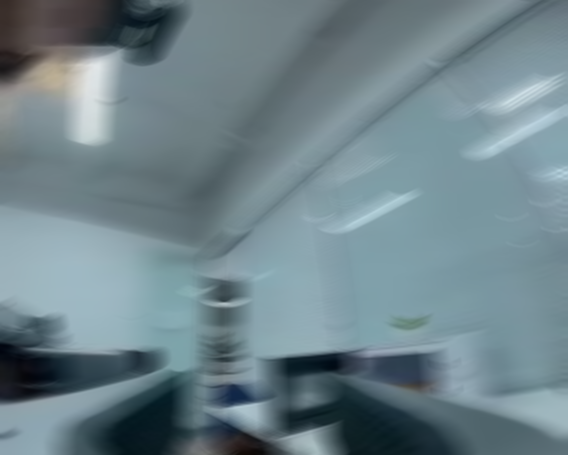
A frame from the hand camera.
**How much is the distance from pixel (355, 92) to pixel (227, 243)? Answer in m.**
1.97 meters

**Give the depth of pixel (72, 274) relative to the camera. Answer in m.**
1.83 meters

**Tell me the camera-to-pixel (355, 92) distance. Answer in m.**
1.58 meters

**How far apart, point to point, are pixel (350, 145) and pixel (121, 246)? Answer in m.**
2.65 meters

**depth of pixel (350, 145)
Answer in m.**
1.49 meters

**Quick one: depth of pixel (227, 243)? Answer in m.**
2.61 meters

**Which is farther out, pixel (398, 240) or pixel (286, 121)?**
pixel (286, 121)

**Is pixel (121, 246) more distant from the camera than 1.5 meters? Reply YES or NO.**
YES

